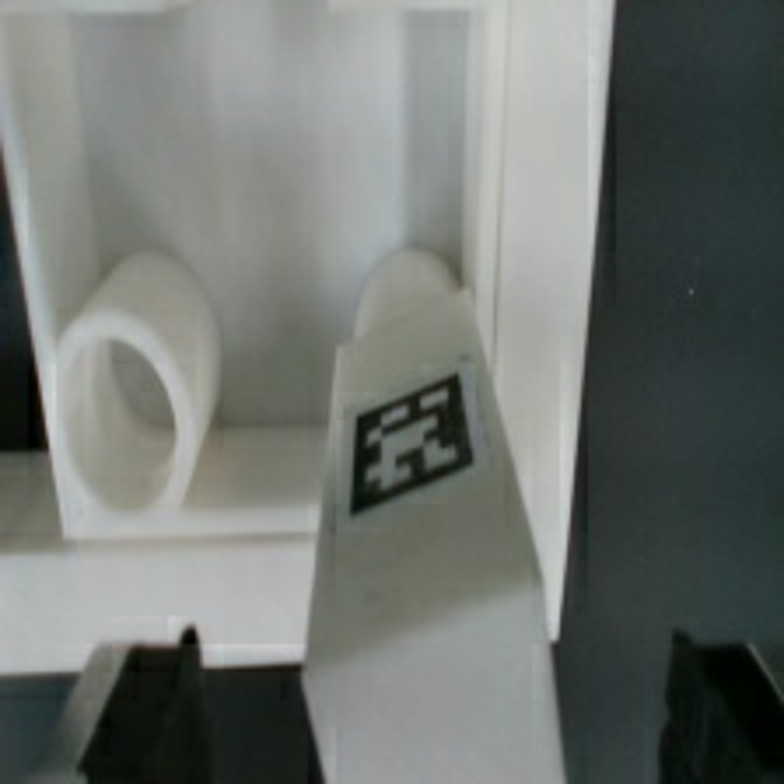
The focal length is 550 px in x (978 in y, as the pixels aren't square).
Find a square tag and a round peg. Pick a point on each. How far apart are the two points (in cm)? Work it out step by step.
Square tag: at (421, 439), depth ≈ 9.3 cm
Round peg: at (124, 386), depth ≈ 14.6 cm
Difference in the image plane ≈ 7.6 cm
Depth difference = 14.6 − 9.3 = 5.3 cm
Total distance = √(difference in the image plane² + depth difference²) = √(7.6² + 5.3²) = 9.3 cm
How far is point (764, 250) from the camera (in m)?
0.152
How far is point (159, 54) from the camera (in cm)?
13.4
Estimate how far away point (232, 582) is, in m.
0.136
